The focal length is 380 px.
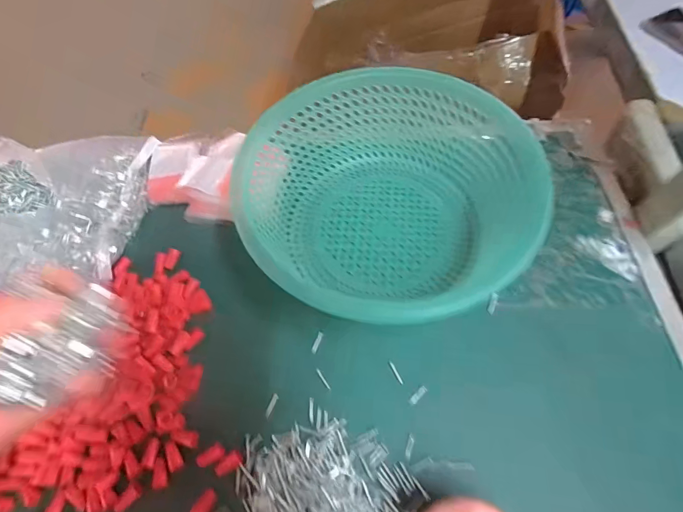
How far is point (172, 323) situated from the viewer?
37.6cm

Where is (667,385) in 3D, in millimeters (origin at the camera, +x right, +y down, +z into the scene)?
(279, 111, 328)

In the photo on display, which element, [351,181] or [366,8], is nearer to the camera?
[351,181]

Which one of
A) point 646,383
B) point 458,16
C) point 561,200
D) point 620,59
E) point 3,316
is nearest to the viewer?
point 3,316

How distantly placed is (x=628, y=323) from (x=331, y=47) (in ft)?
3.826

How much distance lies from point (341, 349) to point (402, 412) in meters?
0.079

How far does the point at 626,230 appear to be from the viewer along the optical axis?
1.361ft

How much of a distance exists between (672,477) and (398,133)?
408 millimetres

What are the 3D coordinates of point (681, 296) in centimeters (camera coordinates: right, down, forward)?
(35.8, 4.2, 40.3)

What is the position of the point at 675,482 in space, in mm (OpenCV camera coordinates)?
(269, 183, 309)

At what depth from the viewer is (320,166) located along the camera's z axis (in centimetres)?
46.1

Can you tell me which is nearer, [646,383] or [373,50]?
[646,383]

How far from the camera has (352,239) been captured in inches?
16.69

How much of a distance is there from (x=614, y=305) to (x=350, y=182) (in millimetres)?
305

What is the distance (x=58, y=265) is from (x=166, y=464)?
22.3 cm

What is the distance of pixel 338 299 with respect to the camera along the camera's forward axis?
0.965 ft

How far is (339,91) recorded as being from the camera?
40.9 cm

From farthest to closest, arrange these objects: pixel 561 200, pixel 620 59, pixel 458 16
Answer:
pixel 458 16, pixel 620 59, pixel 561 200

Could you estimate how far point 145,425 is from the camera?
0.344 metres

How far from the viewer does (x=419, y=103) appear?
419 millimetres

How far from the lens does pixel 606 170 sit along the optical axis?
0.459 m

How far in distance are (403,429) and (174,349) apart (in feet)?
0.734

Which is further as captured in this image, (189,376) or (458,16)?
(458,16)
